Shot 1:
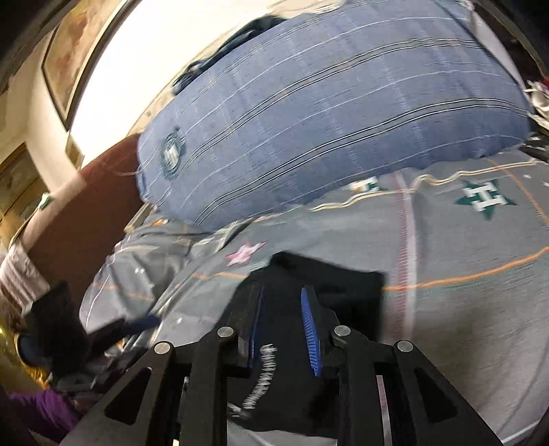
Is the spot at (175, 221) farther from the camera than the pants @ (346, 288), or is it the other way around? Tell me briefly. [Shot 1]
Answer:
I think the spot at (175, 221).
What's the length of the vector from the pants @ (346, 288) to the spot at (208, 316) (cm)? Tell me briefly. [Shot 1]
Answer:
It comes to 24.4cm.
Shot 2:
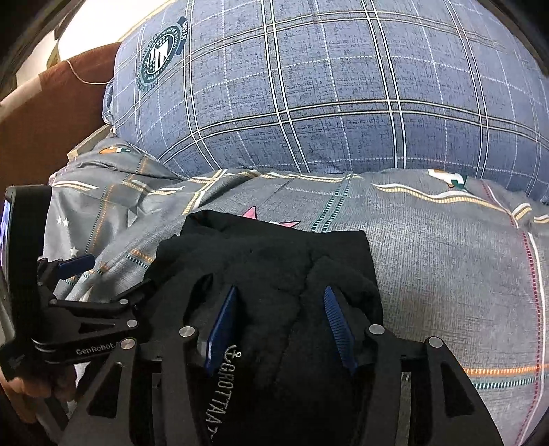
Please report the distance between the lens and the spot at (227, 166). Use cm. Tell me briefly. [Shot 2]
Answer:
About 34.9cm from the camera.
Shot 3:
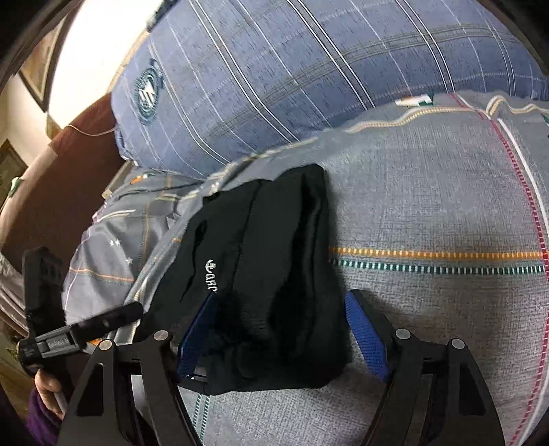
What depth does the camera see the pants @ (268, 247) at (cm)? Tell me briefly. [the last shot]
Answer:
Approximately 12.9cm.
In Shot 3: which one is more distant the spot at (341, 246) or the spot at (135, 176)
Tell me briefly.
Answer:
Farther: the spot at (135, 176)
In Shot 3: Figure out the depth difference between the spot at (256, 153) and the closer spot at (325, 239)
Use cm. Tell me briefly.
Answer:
The spot at (256, 153) is 24.5cm farther back.
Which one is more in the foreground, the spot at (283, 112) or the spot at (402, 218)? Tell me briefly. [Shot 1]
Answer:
The spot at (402, 218) is closer to the camera.
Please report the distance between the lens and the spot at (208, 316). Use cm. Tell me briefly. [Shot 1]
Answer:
That's 33.5cm.
